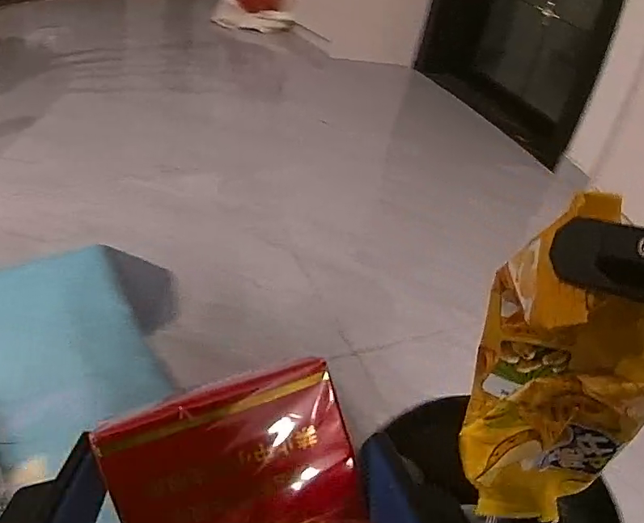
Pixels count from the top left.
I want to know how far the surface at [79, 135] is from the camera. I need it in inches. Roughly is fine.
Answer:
46 inches.
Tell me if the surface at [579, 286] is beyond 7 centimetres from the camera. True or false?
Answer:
true
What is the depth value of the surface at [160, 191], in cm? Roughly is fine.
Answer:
That's 103 centimetres.
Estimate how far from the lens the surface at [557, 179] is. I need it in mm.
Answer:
It's 1664 millimetres away.
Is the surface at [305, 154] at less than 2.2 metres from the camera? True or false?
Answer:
true
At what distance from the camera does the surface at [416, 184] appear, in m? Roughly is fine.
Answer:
Somewhere near 1.31 metres.
